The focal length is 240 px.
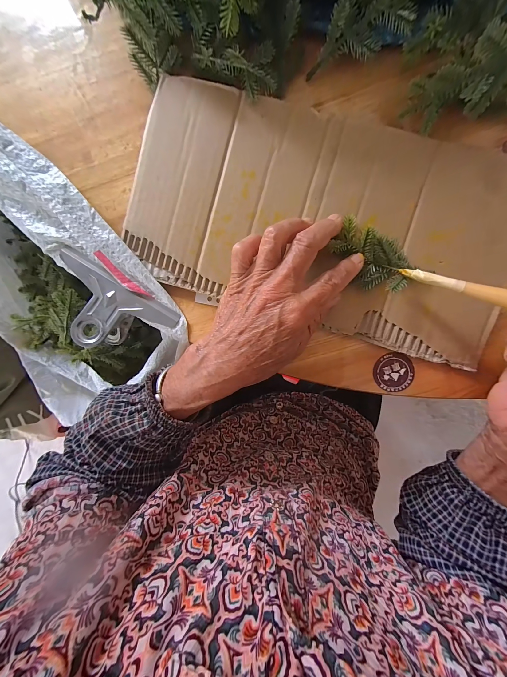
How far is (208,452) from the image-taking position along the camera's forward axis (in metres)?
0.272

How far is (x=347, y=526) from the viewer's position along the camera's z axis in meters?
0.223

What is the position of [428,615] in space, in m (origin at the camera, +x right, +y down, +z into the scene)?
(0.122, 0.193, 0.168)

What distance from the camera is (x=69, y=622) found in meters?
0.123

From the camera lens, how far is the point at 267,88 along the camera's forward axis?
19.8 cm

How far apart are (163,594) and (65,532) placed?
3.56 inches

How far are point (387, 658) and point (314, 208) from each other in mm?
300

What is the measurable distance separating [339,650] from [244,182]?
12.50 inches

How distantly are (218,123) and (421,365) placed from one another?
270 mm

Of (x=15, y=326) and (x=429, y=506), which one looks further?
(x=15, y=326)

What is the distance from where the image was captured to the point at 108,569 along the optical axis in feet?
0.475

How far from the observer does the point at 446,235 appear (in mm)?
197

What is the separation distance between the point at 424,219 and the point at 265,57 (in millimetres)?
181

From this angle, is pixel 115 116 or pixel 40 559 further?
pixel 115 116

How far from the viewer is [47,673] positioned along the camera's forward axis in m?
0.108

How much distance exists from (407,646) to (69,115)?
489mm

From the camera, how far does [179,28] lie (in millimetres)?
190

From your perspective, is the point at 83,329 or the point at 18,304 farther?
the point at 18,304

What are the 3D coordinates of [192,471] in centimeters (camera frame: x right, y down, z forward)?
(-6.0, 13.2, 23.9)

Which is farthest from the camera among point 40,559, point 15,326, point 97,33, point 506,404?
point 15,326

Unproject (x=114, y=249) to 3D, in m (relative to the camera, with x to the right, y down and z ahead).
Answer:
(-0.125, -0.080, 0.216)

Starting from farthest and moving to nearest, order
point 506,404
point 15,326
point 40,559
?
1. point 15,326
2. point 506,404
3. point 40,559

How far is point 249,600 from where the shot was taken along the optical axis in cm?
14.0
